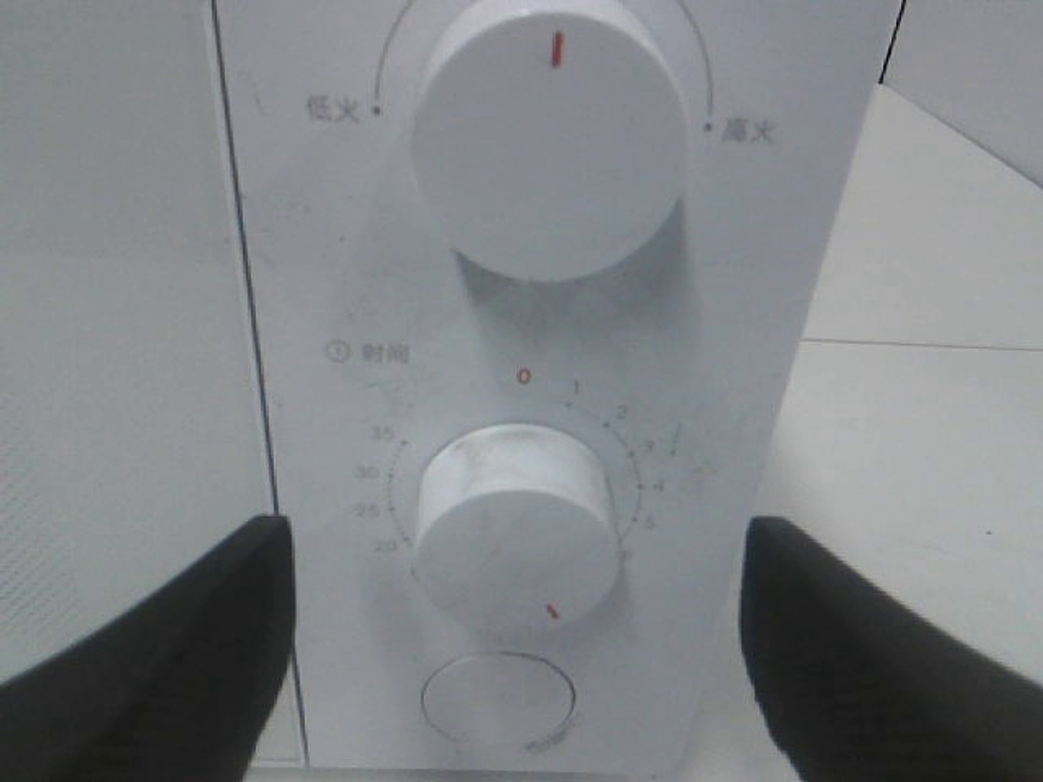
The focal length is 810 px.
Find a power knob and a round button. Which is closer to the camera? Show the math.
Power knob: at (553, 140), depth ≈ 10.6 cm
Round button: at (497, 701), depth ≈ 19.0 cm
Compare the depths: 10.6 < 19.0
Closer: power knob
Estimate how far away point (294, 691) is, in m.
0.19
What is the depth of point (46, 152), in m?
0.12
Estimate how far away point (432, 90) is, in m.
0.10
